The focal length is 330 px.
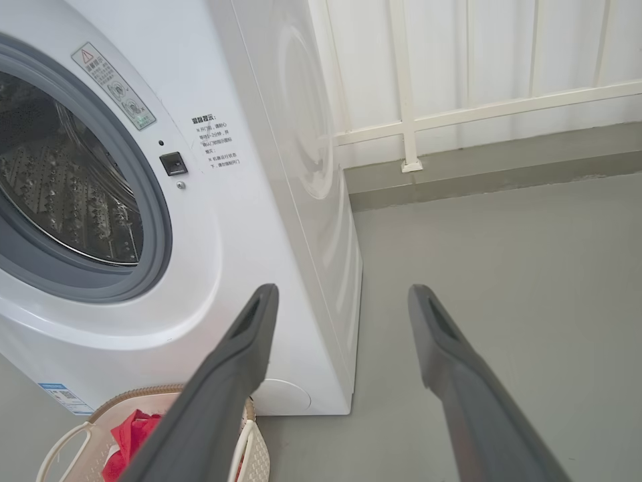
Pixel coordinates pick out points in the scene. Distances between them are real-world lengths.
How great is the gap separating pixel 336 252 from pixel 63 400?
0.643 meters

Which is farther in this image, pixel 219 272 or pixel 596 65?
pixel 596 65

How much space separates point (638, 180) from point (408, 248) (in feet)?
2.493

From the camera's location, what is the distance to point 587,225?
2.787ft

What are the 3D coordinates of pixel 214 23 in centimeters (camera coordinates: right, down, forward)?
(-8.4, -17.1, 27.0)

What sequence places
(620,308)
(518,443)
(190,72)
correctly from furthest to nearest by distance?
1. (620,308)
2. (190,72)
3. (518,443)

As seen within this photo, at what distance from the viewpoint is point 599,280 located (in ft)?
2.221

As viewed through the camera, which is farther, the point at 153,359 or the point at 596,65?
the point at 596,65

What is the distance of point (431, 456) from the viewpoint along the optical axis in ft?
1.541

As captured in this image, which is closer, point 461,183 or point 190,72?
point 190,72

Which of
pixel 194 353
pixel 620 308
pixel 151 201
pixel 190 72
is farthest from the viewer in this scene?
pixel 620 308

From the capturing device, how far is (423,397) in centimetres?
55.5

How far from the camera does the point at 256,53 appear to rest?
13.18 inches

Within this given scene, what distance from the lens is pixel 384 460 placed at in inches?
19.02

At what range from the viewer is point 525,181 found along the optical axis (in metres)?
1.091

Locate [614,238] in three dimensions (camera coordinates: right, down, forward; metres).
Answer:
(0.730, -0.008, 0.777)

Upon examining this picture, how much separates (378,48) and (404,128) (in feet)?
0.884

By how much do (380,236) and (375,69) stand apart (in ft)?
1.893

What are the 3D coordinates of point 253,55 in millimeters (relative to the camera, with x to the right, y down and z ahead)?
(-65, -176, 326)

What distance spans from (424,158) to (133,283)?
116.9 cm

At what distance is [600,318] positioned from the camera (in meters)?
0.596

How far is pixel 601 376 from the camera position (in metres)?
0.502

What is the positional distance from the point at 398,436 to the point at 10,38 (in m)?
0.684
